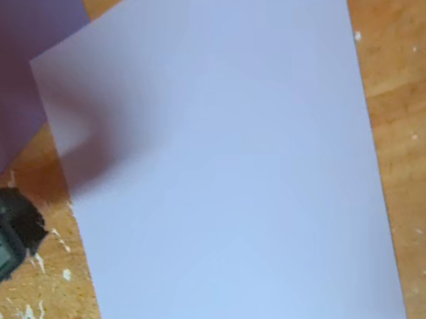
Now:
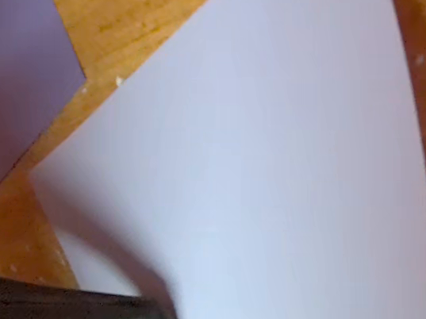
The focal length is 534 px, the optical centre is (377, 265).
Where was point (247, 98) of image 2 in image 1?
[228, 68]
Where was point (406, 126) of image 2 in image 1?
[347, 90]
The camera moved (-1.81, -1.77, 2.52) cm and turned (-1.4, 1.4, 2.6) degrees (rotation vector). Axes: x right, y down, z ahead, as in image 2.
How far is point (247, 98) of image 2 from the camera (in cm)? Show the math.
Same point in image 1: (228, 68)
Lens distortion: small, but non-square pixels can throw off triangulation
Estimated depth: about 12.4 cm
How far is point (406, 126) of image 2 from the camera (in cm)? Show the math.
Same point in image 1: (347, 90)
Lens distortion: small, but non-square pixels can throw off triangulation
Estimated depth: about 10.6 cm
